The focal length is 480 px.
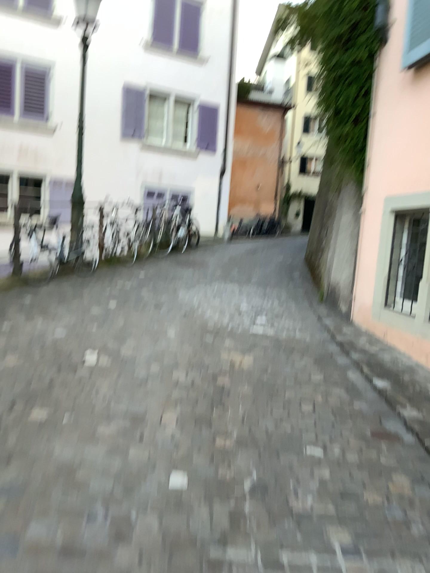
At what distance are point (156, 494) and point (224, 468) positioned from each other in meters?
0.38

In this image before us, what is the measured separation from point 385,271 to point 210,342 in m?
1.90

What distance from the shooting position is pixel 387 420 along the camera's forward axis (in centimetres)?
296

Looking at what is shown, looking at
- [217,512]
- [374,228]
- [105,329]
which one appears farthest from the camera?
[374,228]

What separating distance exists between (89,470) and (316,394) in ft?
5.52

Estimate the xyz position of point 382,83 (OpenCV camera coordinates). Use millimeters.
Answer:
(1626, -1902, 4609)

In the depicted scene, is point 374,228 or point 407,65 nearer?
point 407,65

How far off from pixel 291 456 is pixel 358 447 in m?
0.42

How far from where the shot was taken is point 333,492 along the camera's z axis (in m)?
2.18

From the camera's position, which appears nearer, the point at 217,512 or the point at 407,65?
the point at 217,512

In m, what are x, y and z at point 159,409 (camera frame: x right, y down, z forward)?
(-0.32, 0.75, 2.79)

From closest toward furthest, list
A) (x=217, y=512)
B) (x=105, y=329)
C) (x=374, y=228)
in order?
(x=217, y=512) → (x=105, y=329) → (x=374, y=228)

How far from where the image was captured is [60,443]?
229 centimetres

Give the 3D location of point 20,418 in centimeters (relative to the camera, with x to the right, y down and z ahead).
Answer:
(-101, 72, 248)

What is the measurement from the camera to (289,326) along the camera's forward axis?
479 centimetres

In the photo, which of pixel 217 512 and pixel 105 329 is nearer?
pixel 217 512

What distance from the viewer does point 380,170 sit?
472 centimetres

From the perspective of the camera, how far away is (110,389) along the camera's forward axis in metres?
2.96

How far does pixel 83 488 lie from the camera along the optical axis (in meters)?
1.99

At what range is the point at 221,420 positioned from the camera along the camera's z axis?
9.01ft

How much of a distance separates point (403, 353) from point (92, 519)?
10.3 ft

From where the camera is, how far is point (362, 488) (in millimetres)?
2234

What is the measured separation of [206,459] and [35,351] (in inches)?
67.5
